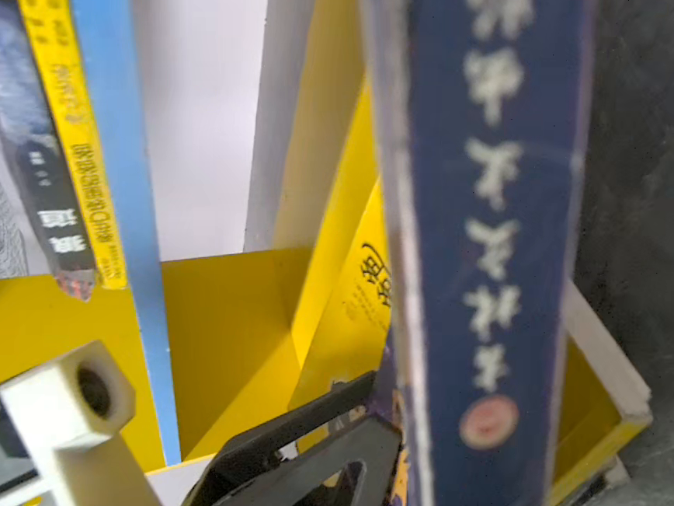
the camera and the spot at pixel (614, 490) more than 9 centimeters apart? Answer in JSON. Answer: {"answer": true}
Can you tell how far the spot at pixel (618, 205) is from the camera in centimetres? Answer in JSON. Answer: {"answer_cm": 15.9}
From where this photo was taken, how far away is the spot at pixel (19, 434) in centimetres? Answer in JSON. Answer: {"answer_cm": 18.3}
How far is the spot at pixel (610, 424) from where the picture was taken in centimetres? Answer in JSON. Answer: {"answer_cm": 12.6}
